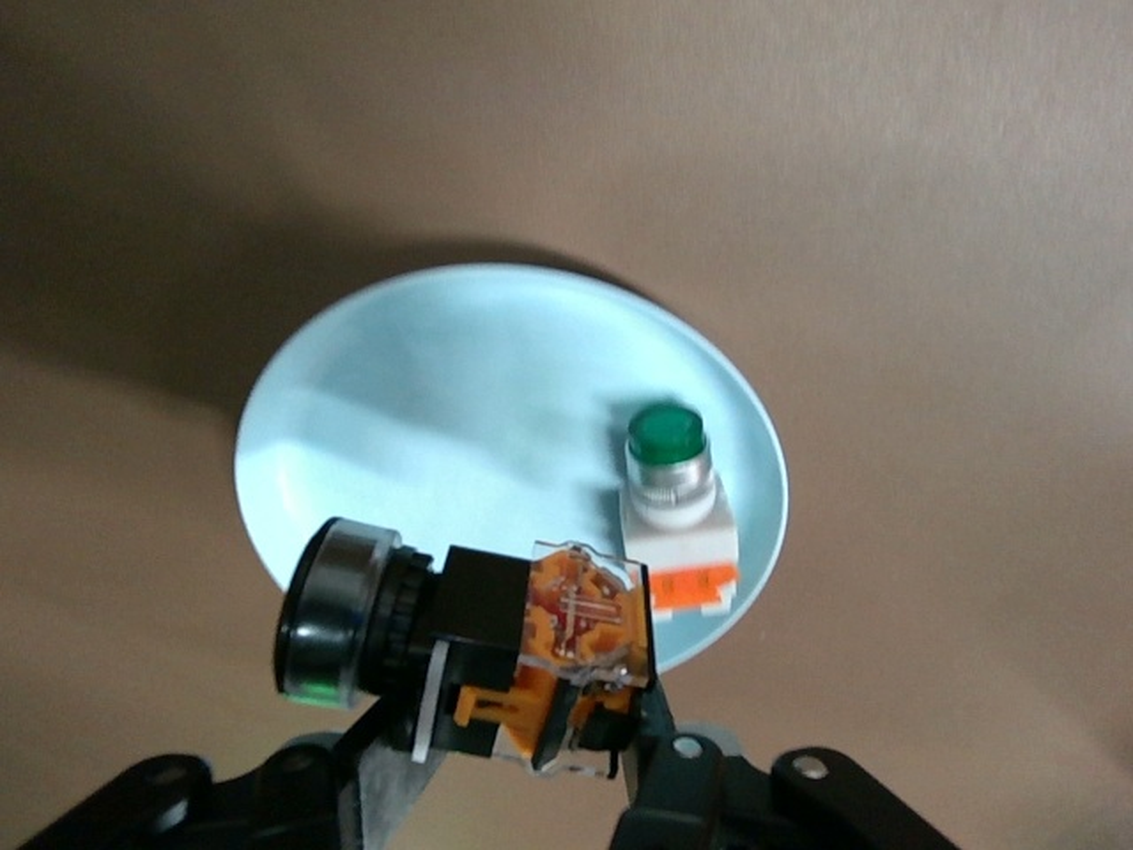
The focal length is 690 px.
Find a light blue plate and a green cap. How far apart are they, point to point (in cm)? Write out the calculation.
Light blue plate: pixel (454, 406), depth: about 22.7 cm
Green cap: pixel (666, 432), depth: about 21.4 cm
Difference in the image plane: about 6.9 cm
Depth difference = 22.7 - 21.4 = 1.3 cm
Total distance = sqrt(difference in the image plane^2 + depth difference^2) = sqrt(6.9^2 + 1.3^2) = 7.0 cm
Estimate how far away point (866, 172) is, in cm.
18.4
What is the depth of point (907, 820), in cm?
9.5
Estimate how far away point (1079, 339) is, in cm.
21.0
